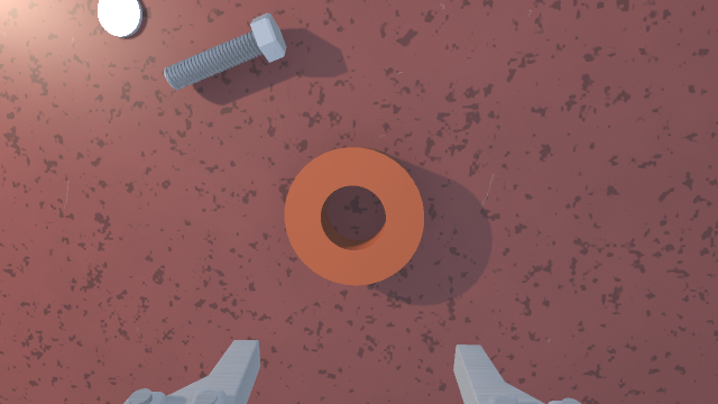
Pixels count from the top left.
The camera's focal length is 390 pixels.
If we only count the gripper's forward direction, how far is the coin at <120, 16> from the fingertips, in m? 0.124 m
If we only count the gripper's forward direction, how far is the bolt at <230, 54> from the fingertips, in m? 0.103 m
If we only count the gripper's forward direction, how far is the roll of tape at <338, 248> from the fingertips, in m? 0.080 m
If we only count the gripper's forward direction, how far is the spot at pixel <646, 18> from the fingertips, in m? 0.100 m
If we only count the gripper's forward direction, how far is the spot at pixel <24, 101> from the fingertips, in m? 0.126 m
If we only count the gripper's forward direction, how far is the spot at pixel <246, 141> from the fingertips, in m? 0.111 m
